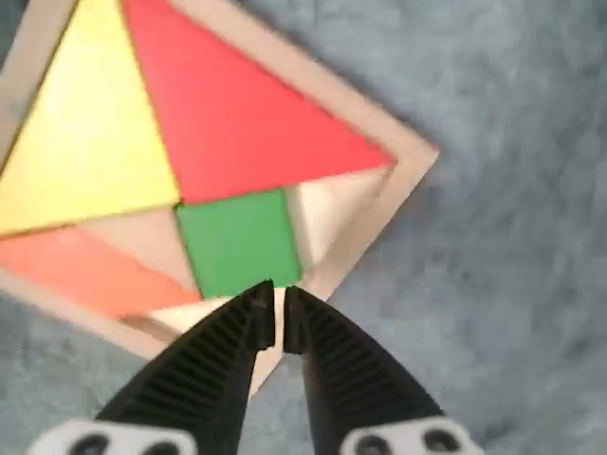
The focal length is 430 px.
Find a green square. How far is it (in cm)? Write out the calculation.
Location: (237, 242)
Edges: (186, 253), (294, 235)
Apparent size = sqrt((294 - 186)^2 + (253 - 235)^2) = 109 px
Real size ≈ 3.7 cm
Depth = focal length * real size / apparent size = 430 * 3.7 / 109 = 14.6 cm
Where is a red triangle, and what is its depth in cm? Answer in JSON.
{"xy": [237, 123], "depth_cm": 12.8}
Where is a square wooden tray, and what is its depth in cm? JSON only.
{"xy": [409, 179], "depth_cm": 13.9}
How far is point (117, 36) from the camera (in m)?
0.119
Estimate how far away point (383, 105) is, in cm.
13.8
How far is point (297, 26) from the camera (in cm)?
12.9
